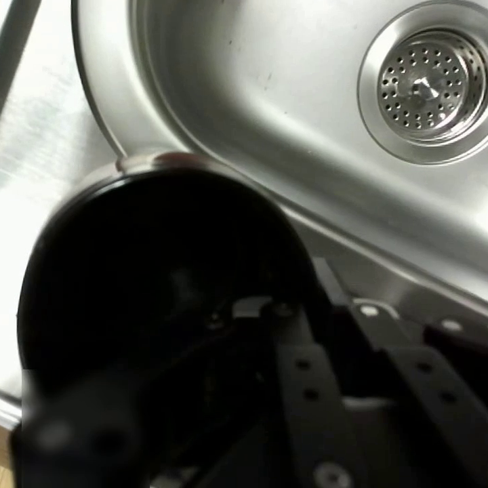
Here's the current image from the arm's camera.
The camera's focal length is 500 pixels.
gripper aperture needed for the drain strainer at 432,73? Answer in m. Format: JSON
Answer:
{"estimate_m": 0.078}
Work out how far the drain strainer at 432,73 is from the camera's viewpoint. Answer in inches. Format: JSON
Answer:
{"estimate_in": 14.5}
